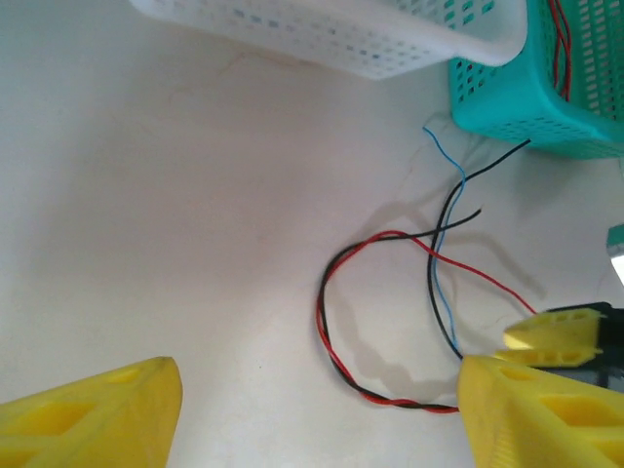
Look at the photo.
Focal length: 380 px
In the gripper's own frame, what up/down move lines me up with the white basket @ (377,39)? Up by 0.08m.
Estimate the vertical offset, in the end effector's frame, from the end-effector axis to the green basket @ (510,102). Up by 0.04m.
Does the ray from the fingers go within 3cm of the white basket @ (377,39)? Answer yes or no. No.
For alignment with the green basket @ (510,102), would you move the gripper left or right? Right.
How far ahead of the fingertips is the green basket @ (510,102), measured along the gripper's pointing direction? 0.22m.
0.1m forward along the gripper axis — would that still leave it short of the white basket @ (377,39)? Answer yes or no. Yes.
